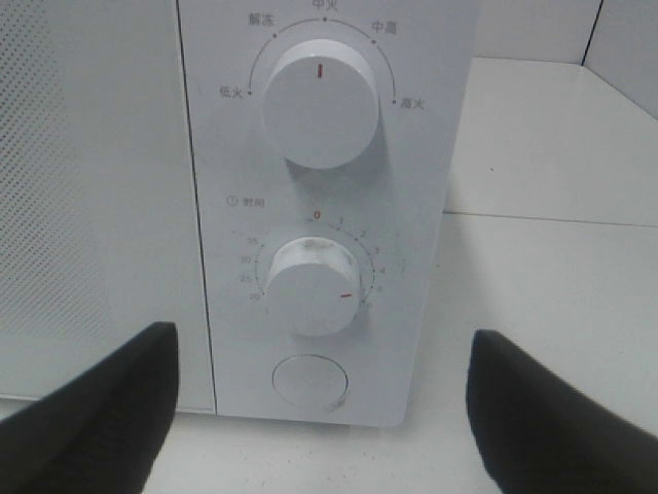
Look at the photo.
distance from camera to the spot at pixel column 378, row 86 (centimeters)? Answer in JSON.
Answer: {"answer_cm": 16.8}
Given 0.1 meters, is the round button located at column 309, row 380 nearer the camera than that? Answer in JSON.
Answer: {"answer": false}
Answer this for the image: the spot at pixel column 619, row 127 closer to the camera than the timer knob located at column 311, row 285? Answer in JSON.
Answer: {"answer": false}
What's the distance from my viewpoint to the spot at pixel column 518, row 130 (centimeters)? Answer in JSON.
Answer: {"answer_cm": 65.6}
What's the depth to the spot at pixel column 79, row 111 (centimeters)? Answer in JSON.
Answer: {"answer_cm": 17.7}
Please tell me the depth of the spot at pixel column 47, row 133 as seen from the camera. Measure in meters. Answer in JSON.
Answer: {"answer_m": 0.182}
